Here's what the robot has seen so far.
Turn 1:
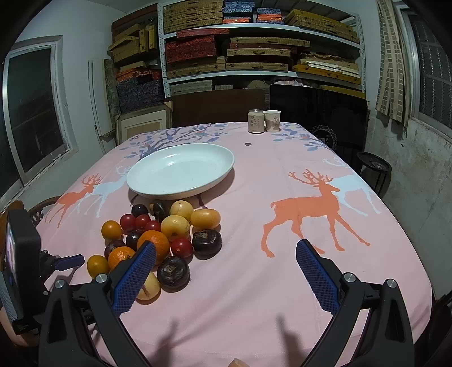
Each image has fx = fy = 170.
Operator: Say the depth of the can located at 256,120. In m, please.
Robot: 0.622 m
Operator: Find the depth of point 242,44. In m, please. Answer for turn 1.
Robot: 1.088 m
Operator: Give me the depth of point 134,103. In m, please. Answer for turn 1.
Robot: 1.457 m
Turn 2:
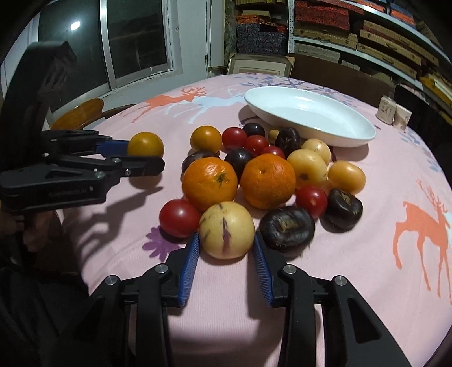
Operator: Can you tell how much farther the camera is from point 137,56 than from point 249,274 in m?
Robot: 0.807 m
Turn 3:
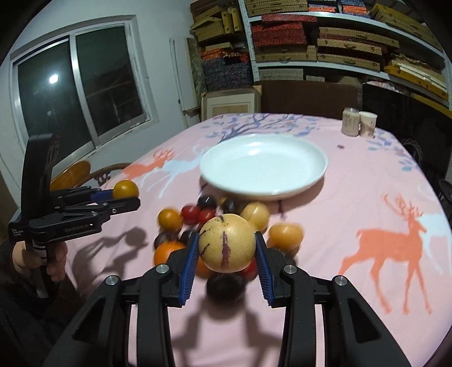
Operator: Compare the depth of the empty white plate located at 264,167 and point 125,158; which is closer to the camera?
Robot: the empty white plate located at 264,167
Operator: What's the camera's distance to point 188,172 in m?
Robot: 0.400 m
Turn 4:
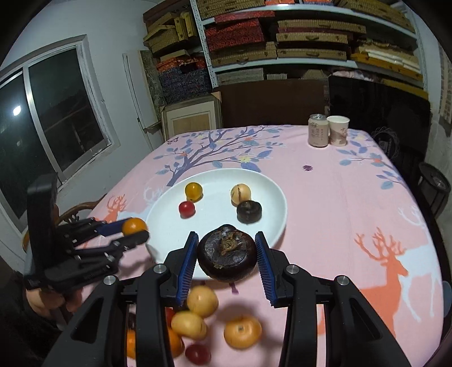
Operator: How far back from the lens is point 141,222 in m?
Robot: 0.208 m
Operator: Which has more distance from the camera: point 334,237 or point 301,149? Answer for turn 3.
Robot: point 301,149
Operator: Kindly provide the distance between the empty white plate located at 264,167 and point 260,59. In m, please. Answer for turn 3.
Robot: 1.369 m
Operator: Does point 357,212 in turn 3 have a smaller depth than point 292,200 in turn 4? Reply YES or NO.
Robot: YES
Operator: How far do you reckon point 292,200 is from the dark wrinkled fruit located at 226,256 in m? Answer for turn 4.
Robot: 0.257 m
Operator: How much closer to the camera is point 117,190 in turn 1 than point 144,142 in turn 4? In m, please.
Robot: 1.119 m
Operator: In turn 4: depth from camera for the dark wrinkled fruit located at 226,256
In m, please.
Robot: 0.101 m
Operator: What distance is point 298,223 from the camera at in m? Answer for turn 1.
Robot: 0.261 m
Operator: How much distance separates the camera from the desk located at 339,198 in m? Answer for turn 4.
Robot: 0.296 m
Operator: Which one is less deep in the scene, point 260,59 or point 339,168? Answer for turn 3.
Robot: point 339,168
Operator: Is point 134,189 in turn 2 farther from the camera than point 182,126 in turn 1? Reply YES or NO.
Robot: NO
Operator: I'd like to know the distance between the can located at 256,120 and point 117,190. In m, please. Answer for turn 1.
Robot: 0.532 m
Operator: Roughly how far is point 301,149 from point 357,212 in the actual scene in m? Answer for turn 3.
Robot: 0.200 m
